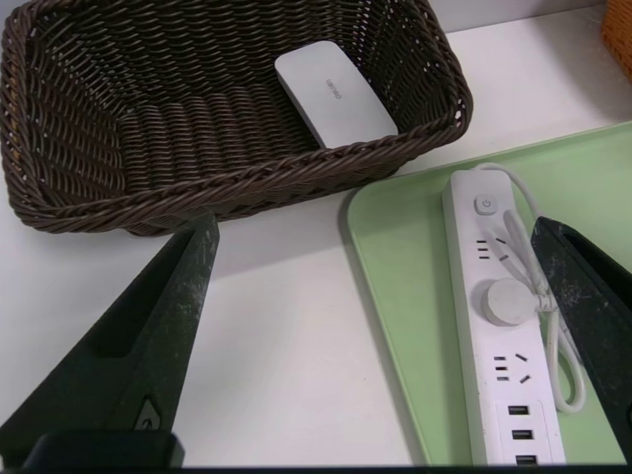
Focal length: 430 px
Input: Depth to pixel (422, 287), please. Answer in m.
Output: ~0.325 m
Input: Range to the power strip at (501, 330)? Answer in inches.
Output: ~10.9 in
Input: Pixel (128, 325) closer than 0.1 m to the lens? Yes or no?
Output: yes
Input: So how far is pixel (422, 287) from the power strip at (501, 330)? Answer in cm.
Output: ~6.8 cm
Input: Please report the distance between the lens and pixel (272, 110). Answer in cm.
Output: ~39.4 cm
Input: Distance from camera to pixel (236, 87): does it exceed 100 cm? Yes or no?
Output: no
